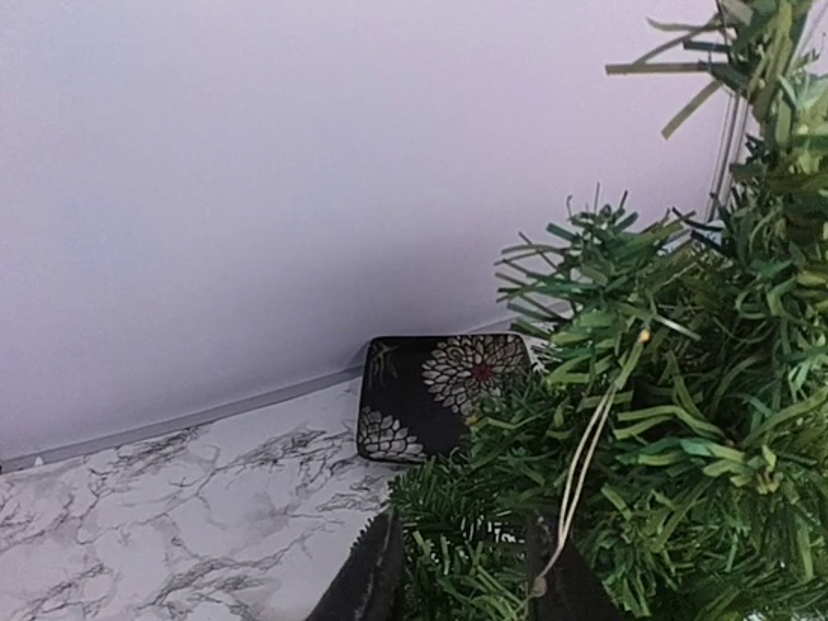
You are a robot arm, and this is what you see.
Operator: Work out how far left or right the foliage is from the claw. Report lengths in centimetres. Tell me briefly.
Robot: Approximately 4.8 centimeters to the right.
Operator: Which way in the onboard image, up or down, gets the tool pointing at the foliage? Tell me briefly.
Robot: Move the hand up.
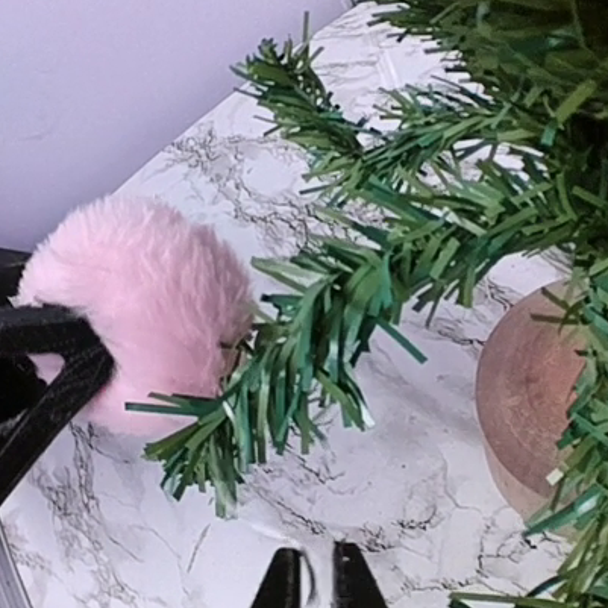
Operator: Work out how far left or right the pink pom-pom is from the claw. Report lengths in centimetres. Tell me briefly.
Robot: Approximately 3.2 centimeters to the left.
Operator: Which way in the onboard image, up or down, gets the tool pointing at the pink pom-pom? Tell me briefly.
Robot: Move the hand up.
